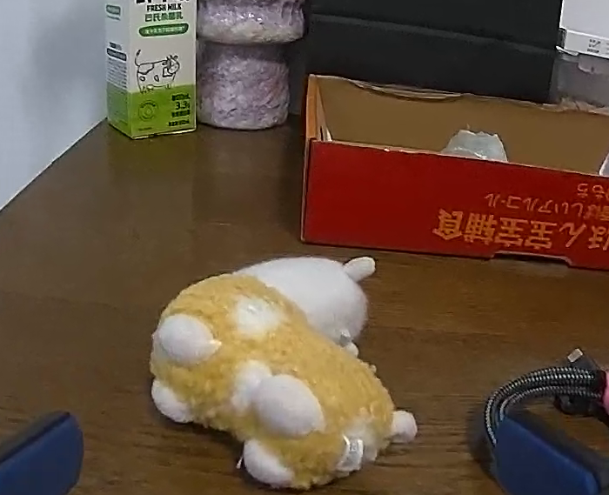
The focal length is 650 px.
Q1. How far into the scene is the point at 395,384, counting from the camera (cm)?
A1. It's 30.4 cm away.

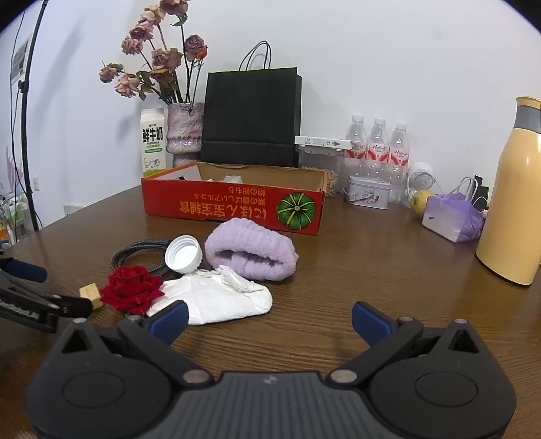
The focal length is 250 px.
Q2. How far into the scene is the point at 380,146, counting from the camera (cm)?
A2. It's 58.4 cm away.

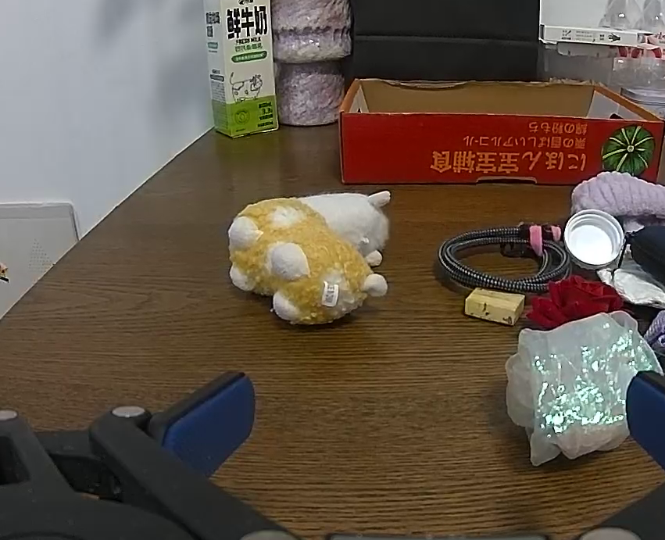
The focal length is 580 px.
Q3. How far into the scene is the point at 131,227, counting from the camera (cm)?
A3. It's 50.9 cm away.

